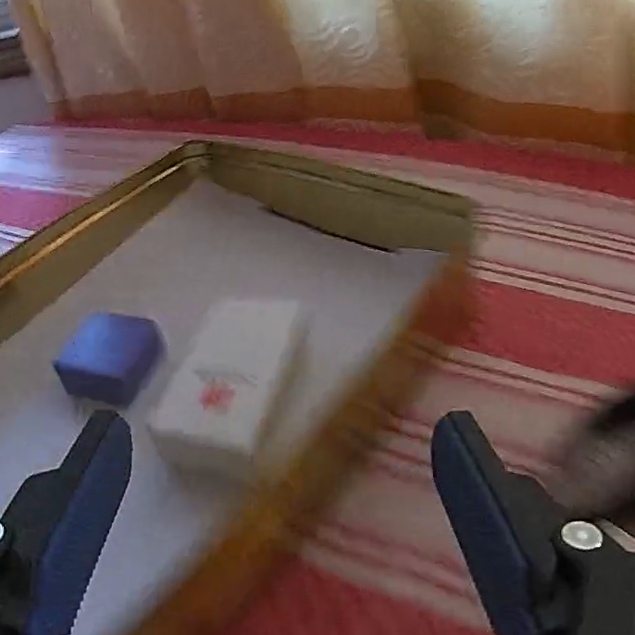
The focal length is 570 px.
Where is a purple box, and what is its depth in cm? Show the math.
Position in the image: (110, 354)
Edge pixels: (82, 398), (134, 315)
Apparent span = sqrt((134 - 82)^2 + (398 - 315)^2) = 98 px
Actual span ≈ 4.6 cm
Depth = focal length * actual span / apparent span = 570 * 4.6 / 98 = 26.8 cm
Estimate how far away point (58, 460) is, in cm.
22.2
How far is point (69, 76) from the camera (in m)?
0.56
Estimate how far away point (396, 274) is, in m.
0.29
